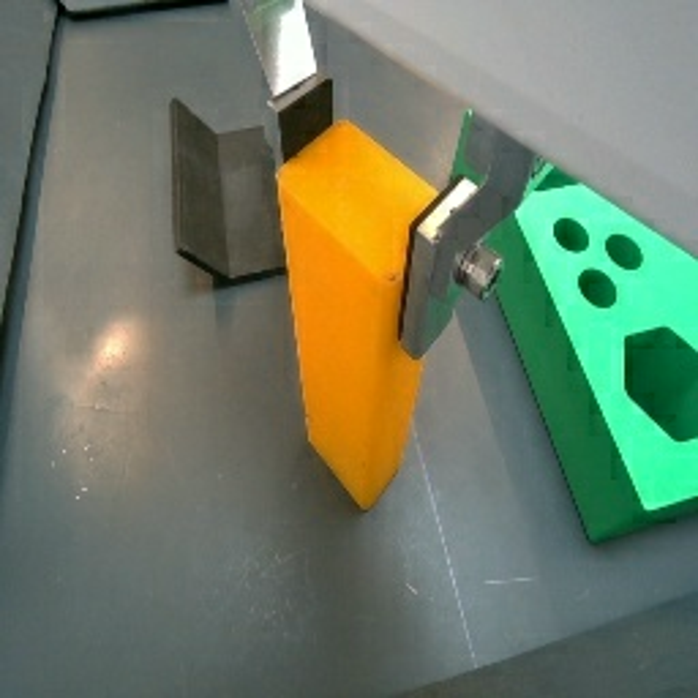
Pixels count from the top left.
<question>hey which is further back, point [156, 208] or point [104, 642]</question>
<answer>Point [156, 208]</answer>
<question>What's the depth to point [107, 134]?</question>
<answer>36.5 cm</answer>
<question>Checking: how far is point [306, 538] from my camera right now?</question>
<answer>23.5 cm</answer>
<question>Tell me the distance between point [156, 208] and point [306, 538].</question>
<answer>22.6 cm</answer>
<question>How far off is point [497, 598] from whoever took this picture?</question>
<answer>22.4 cm</answer>
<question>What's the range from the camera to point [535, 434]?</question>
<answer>26.1 cm</answer>
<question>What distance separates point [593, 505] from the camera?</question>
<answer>22.8 cm</answer>
